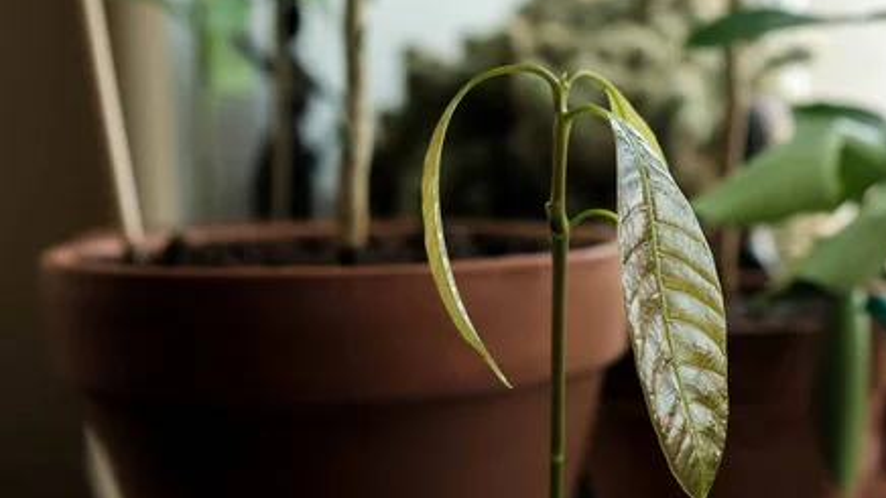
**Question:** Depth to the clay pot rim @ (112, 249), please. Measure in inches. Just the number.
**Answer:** 29.0

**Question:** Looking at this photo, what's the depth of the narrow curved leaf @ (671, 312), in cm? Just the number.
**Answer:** 46.1

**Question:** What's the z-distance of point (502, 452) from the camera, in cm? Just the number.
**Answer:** 64.7

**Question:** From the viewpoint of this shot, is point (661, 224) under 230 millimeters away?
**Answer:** No

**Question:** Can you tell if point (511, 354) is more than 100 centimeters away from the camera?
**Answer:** No

